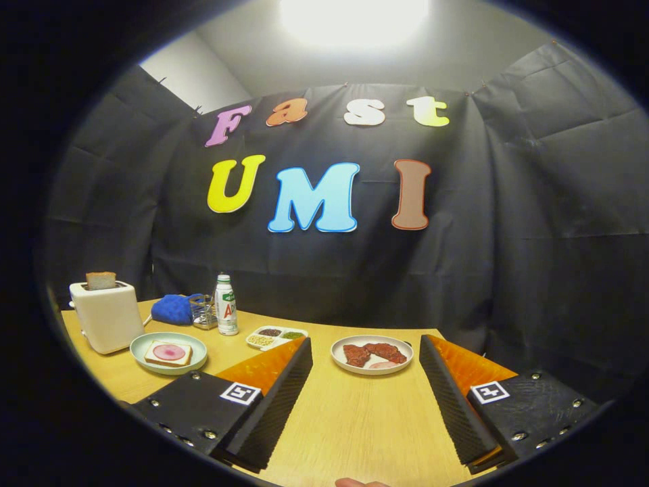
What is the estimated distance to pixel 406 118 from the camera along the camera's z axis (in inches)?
22.13

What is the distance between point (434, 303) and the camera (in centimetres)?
54.3

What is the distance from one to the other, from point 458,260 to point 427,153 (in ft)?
1.22

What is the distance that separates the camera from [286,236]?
675 millimetres

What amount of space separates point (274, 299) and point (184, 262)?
19.13 inches

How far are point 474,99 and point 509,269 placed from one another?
64.2cm

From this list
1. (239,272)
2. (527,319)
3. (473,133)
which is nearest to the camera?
(527,319)

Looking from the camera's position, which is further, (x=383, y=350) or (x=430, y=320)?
(x=430, y=320)

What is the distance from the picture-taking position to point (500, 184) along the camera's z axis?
48.3 centimetres

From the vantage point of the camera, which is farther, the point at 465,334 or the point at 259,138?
the point at 259,138

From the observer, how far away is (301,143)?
69.0 cm

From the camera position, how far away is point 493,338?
1.517ft

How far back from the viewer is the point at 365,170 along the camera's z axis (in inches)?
24.59

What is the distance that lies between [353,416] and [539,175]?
0.83m

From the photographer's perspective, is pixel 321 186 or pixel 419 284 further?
pixel 321 186

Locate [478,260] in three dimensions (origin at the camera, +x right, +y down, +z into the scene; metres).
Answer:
(0.420, 0.050, 0.503)

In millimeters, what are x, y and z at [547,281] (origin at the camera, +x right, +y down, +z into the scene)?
(639, 124, 387)

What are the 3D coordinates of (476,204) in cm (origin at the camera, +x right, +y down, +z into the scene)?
(42.4, -13.5, 51.5)

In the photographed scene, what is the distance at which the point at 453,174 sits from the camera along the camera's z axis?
1.777ft

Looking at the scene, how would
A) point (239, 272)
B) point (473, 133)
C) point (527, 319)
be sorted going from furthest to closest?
1. point (239, 272)
2. point (473, 133)
3. point (527, 319)

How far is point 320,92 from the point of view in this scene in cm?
62.7

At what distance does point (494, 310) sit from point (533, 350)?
241 mm

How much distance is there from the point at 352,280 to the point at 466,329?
38.1cm
